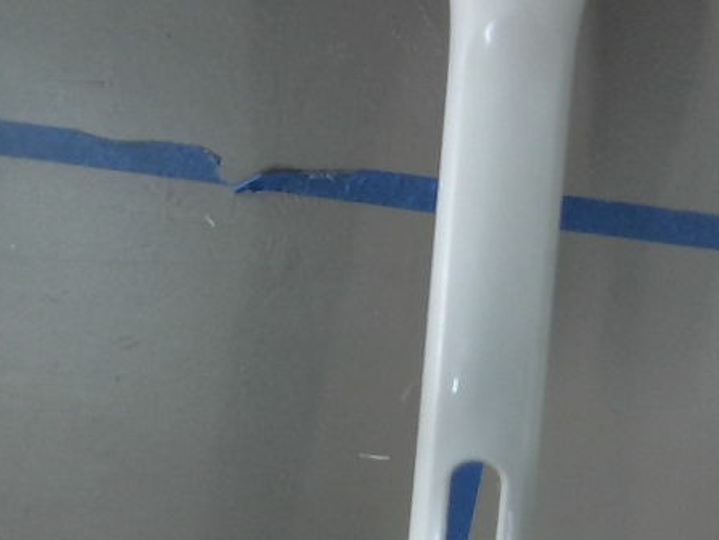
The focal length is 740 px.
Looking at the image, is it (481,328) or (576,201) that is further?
(576,201)

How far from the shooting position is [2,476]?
0.260 m

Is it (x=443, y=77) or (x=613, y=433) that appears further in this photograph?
(x=613, y=433)

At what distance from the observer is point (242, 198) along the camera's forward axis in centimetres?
21.2

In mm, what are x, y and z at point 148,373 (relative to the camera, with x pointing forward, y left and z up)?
(237, 66, -33)

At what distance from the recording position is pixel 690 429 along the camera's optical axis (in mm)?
222

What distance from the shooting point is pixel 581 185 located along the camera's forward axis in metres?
0.198

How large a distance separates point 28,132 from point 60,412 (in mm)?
91

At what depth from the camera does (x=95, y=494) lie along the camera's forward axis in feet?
0.847

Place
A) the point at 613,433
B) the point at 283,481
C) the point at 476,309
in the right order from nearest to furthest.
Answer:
1. the point at 476,309
2. the point at 613,433
3. the point at 283,481

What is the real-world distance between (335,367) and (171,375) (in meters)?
0.052

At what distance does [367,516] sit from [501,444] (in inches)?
4.91

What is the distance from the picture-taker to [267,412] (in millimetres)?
237

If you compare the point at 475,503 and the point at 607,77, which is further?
the point at 475,503

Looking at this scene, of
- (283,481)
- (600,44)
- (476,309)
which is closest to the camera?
(476,309)

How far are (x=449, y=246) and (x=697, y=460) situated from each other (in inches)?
5.56

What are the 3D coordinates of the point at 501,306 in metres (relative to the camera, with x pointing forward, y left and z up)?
(0.135, -0.026, -0.007)

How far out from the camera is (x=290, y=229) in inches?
8.39

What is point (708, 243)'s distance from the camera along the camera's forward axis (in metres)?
0.200

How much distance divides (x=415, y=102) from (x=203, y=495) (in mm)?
150

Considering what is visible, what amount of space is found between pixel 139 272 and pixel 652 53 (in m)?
0.154

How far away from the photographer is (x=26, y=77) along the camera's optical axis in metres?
0.206

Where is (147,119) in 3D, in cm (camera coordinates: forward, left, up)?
(20.6, 5.7, 4.0)
